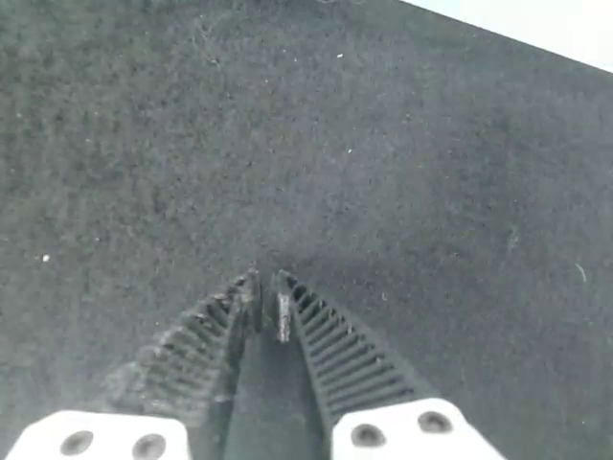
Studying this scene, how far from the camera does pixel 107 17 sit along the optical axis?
129 mm

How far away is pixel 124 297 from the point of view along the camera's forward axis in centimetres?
12.2

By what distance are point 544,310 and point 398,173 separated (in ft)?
0.218

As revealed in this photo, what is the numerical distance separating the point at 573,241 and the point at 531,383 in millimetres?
50

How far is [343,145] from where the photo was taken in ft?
0.456

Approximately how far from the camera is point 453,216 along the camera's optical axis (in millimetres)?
143

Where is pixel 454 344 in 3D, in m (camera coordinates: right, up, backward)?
(0.049, -0.039, -0.140)

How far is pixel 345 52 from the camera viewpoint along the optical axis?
0.463ft

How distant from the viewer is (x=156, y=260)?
12.4 cm

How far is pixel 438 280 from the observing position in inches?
5.51

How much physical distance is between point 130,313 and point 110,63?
0.073m

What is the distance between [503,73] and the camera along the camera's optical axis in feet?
0.476

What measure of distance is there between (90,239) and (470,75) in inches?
5.12

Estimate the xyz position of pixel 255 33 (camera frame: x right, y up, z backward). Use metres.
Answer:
(-0.014, 0.060, -0.137)

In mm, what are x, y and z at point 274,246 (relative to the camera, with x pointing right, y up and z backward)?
(-8, -7, -135)

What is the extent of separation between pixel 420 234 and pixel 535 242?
0.041 meters

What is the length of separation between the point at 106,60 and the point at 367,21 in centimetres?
8.2

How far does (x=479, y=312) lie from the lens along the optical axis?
0.141 m
